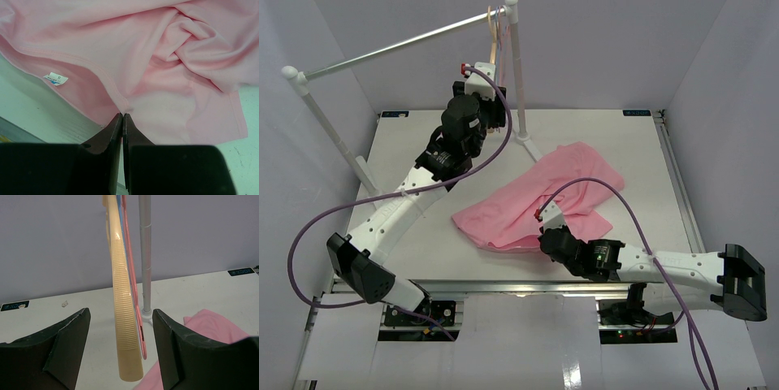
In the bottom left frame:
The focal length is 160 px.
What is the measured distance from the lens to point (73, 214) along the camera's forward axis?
44.1 centimetres

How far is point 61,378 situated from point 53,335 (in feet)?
0.09

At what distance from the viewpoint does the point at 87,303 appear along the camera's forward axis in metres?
0.64

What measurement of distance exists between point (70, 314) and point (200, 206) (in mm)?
575

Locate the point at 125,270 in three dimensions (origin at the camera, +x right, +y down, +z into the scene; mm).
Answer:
(-1, -25, 169)

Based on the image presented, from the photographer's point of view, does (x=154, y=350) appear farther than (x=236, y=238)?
No

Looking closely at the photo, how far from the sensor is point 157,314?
129 mm

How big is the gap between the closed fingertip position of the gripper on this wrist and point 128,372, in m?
0.07

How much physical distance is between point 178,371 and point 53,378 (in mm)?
63

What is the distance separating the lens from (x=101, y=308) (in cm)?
62.0

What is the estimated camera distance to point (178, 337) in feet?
0.27

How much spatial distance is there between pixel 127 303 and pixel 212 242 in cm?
56.6

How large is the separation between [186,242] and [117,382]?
1.695 feet

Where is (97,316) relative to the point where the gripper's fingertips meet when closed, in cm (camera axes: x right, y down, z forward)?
(-10.5, 6.7, 45.1)

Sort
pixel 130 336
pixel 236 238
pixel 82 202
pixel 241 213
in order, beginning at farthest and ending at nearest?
pixel 236 238, pixel 241 213, pixel 82 202, pixel 130 336

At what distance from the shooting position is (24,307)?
0.65m

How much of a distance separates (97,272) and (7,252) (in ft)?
0.97

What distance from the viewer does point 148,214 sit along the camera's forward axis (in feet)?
0.87

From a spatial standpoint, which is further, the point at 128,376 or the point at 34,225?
the point at 34,225

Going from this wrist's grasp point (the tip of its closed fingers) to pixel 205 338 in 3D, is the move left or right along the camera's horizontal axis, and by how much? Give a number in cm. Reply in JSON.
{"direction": "right", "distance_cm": 4.4}

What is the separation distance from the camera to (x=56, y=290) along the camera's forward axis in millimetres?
663

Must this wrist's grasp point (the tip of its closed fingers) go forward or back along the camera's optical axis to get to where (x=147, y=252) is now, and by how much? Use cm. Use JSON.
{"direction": "forward", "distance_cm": 18.0}

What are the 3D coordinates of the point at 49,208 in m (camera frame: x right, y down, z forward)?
(-0.205, -0.228, 0.420)

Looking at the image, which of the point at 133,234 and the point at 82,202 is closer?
the point at 82,202

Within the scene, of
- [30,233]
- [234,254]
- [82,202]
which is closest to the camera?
[82,202]

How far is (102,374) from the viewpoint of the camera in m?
0.48

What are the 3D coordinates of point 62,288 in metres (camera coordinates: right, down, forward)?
(-0.269, -0.021, 0.662)
